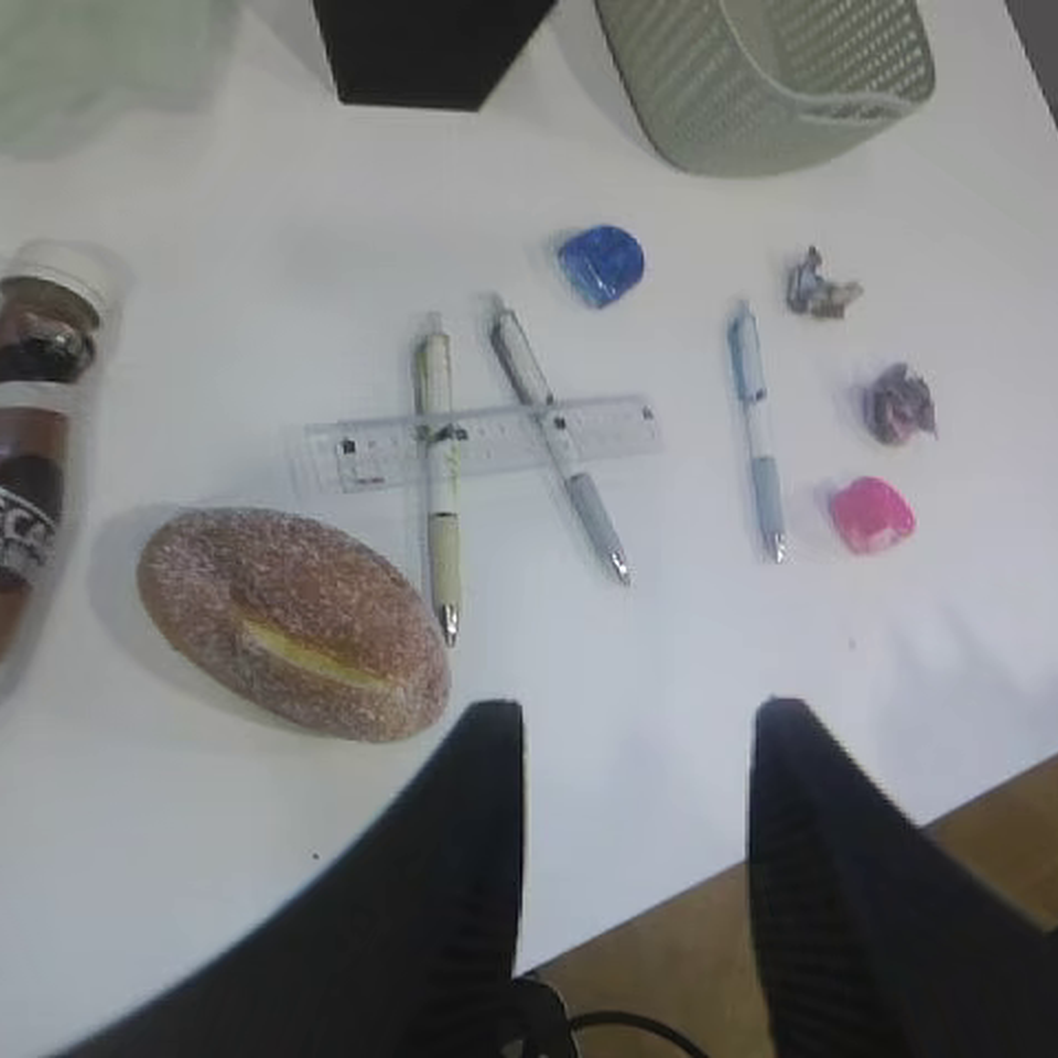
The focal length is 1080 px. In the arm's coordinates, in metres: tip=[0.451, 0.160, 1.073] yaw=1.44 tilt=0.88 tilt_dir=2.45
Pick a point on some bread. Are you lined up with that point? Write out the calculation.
Bread: at (274, 600)
Going straight down, the gripper lands at: (134, 843)
Offset right in the image ≈ 0.021 m
Offset up in the image ≈ 0.073 m
Image right, in the arm's axes = (cos(yaw), sin(yaw)) = (cos(1.44), sin(1.44)) = (0.130, 0.991)
Image up, in the arm's axes = (-sin(yaw), cos(yaw)) = (-0.991, 0.130)
Move = offset right × image right + offset up × image up = 0.021 × (0.130, 0.991) + 0.073 × (-0.991, 0.130) = (-0.070, 0.030) m
Target = tip + move = (0.451, 0.160) + (-0.070, 0.030) = (0.381, 0.190) m
Length of the move = √((-0.070)² + 0.030²) = 0.076 m
Lined up (within 0.02 m)? 0.076 ≥ 0.02, so no
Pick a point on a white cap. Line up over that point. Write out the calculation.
White cap: at (73, 265)
Going straight down, the gripper lands at: (134, 843)
Offset right in the image ≈ -0.053 m
Offset up in the image ≈ 0.183 m
Image right, in the arm's axes = (cos(yaw), sin(yaw)) = (cos(1.44), sin(1.44)) = (0.130, 0.991)
Image up, in the arm's axes = (-sin(yaw), cos(yaw)) = (-0.991, 0.130)
Move = offset right × image right + offset up × image up = -0.053 × (0.130, 0.991) + 0.183 × (-0.991, 0.130) = (-0.188, -0.029) m
Target = tip + move = (0.451, 0.160) + (-0.188, -0.029) = (0.263, 0.131) m
Length of the move = √((-0.188)² + (-0.029)²) = 0.190 m
Lined up to begin with (within 0.02 m)? 0.190 ≥ 0.02, so no
